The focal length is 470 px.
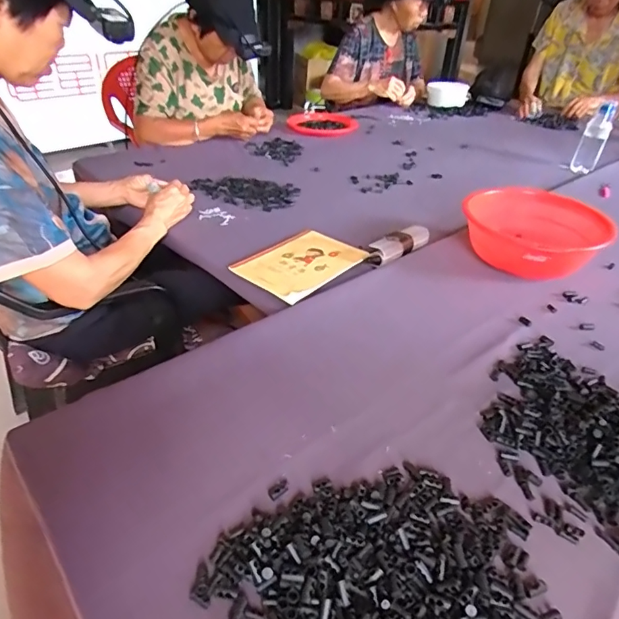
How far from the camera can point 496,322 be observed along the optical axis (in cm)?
70.2

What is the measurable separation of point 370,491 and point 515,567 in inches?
5.29

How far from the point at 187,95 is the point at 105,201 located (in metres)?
0.651

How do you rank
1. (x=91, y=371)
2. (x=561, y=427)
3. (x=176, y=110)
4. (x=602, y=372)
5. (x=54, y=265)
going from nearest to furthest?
(x=561, y=427), (x=602, y=372), (x=54, y=265), (x=91, y=371), (x=176, y=110)

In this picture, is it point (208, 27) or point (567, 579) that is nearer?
point (567, 579)

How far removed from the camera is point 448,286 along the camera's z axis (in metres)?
0.786

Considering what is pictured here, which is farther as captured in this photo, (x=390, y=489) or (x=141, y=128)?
(x=141, y=128)

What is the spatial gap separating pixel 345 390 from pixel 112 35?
0.651m

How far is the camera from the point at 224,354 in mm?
589

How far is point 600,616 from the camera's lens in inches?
14.85

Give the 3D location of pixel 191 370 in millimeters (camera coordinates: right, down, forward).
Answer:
(-142, 73, 568)

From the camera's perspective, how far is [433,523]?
43.0 cm

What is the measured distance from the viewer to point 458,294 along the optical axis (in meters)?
0.770

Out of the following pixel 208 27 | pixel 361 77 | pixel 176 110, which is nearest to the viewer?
pixel 208 27

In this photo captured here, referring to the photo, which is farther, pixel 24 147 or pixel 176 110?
pixel 176 110

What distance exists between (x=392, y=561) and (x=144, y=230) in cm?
68.7

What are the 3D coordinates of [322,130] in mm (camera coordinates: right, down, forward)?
(46, -612, 1620)

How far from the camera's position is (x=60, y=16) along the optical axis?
2.234 ft

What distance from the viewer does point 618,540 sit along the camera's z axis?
431 mm

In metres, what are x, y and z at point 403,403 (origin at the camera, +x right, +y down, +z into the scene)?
(0.110, 0.111, 0.556)

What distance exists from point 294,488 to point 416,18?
83.52 inches

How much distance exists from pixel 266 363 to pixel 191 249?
0.455m

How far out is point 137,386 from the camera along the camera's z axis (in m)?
0.546
